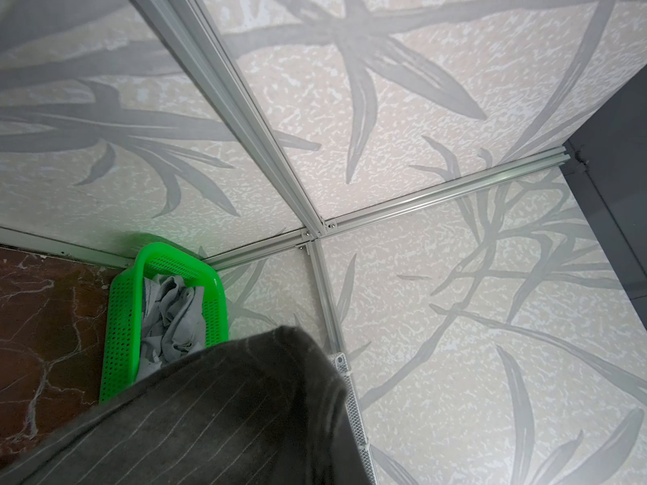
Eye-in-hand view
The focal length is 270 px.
Q1. What's the distance from my viewpoint to the spot at (5, 52)? Give it in centimetres. Format: JSON
A1. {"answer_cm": 20.8}

Q2. Please identify which of the spot at (310, 17) and the spot at (354, 314) is nearest the camera. Format: JSON
A2. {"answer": "spot at (310, 17)"}

Q3. Depth reading at the spot at (485, 92)? Give it in centimetres. Format: JSON
A3. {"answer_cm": 38.7}

Q4. How far is the spot at (117, 70) from where the picture was taken? Give it in centimetres. Format: JSON
A4. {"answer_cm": 24.1}

Q5. Distance from the spot at (284, 80) to the spot at (225, 263)? Give it in centimetres. Format: JSON
A5. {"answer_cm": 49.6}

Q6. Depth check: which is nearer the camera, the spot at (284, 80) or the spot at (225, 263)? Format: JSON
A6. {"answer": "spot at (284, 80)"}

